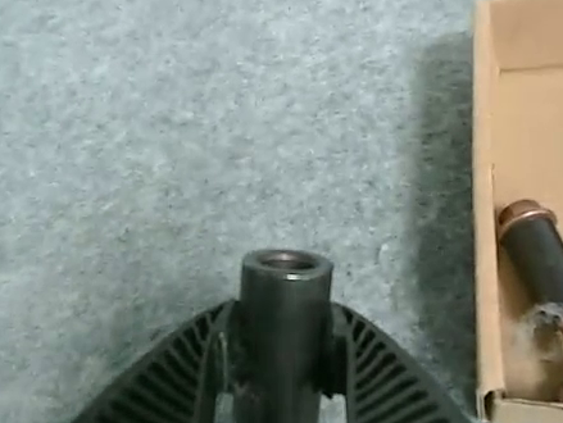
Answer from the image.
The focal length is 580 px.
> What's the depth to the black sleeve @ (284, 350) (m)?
approximately 0.120 m
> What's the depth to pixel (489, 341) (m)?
approximately 0.153 m
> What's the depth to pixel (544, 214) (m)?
approximately 0.190 m
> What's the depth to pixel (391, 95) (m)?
approximately 0.259 m
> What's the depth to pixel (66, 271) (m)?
approximately 0.255 m
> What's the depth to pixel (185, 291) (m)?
approximately 0.234 m
